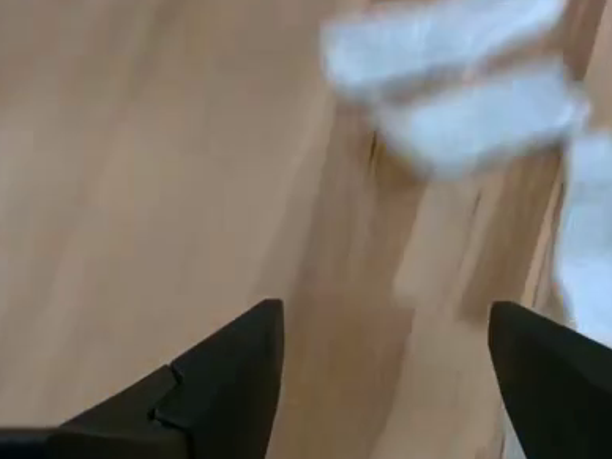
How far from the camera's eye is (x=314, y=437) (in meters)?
0.162

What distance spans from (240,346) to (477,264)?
0.379ft

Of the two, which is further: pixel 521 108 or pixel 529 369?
pixel 521 108

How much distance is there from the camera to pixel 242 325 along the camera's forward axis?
0.092 metres

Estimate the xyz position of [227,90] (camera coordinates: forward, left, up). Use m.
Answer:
(0.185, 0.027, 0.049)

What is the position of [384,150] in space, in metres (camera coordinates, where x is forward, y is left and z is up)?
(0.182, -0.028, 0.028)

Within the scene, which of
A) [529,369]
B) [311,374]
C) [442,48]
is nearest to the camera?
[529,369]

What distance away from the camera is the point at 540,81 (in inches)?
7.31

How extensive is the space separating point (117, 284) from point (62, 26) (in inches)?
3.76

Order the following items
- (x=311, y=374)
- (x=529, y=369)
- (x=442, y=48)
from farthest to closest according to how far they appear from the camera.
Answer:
(x=442, y=48) > (x=311, y=374) > (x=529, y=369)

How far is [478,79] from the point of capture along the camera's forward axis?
18.6 cm

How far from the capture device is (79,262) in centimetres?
17.2

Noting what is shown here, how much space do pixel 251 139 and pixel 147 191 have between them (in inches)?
1.56

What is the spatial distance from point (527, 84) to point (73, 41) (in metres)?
0.165

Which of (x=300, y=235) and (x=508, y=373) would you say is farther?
(x=300, y=235)

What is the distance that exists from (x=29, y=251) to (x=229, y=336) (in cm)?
11.6

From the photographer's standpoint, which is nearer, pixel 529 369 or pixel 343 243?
pixel 529 369

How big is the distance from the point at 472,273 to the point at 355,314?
43mm

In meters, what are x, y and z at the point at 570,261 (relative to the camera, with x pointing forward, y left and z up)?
(0.173, -0.093, -0.011)

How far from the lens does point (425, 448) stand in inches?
6.38

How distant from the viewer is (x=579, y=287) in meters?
0.170

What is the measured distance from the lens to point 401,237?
0.576 ft

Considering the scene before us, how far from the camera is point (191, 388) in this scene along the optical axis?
69 mm
